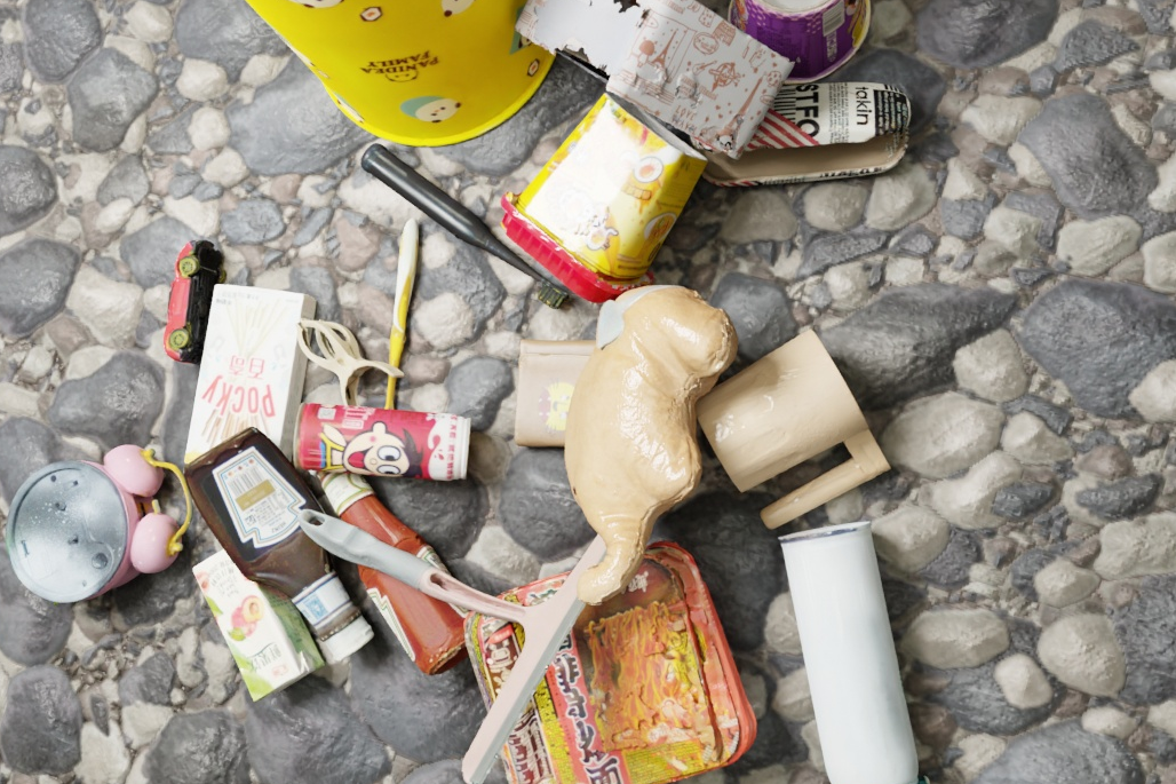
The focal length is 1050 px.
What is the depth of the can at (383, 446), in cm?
82.7
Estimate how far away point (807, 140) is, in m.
0.771
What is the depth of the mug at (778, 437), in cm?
77.6
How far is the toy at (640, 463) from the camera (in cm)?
73.8
